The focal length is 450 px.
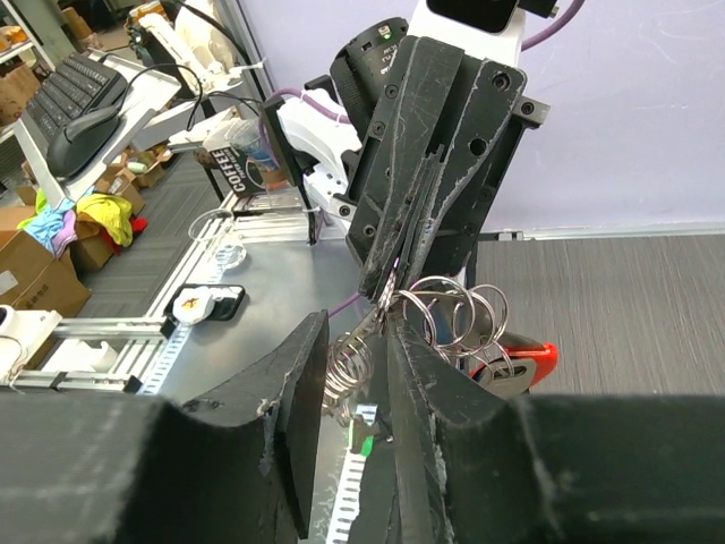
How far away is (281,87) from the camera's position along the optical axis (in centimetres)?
70.7

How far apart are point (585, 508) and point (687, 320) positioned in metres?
0.669

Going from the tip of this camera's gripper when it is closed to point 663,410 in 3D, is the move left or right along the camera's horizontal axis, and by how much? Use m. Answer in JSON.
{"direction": "right", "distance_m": 0.026}

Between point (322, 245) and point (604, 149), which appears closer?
point (604, 149)

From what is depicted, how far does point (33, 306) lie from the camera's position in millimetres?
2058

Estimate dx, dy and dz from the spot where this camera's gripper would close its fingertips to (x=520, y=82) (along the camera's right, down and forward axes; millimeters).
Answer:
(69, -99, 39)

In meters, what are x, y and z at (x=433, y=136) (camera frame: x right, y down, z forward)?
(0.029, -0.057, 0.186)

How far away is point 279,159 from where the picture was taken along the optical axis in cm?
56.9

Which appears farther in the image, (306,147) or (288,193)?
(288,193)

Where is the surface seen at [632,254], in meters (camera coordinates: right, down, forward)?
(0.401, -0.025, 0.658)

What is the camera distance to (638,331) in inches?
22.43

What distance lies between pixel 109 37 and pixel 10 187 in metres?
2.500

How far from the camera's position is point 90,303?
2.298m

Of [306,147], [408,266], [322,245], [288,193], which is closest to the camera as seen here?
[408,266]

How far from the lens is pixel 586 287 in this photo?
63.8 centimetres

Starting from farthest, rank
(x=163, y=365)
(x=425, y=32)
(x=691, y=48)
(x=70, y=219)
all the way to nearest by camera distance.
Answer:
(x=70, y=219) > (x=163, y=365) > (x=691, y=48) > (x=425, y=32)

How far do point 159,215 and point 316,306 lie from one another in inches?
93.69

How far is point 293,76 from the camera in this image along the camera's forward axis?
2.255 ft

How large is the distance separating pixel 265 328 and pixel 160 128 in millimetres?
345

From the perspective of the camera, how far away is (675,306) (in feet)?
1.909

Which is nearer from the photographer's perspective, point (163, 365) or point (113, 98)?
point (113, 98)

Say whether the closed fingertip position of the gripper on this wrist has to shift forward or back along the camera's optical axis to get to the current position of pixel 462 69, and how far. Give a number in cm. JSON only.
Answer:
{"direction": "forward", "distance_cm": 4.4}

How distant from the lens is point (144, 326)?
2.559ft

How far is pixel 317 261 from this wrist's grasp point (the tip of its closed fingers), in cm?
68.4

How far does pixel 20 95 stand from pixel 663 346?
421.1 cm

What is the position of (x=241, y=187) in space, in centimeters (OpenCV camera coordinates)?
(-28.8, -19.7, 104.3)

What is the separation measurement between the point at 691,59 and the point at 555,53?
163 millimetres
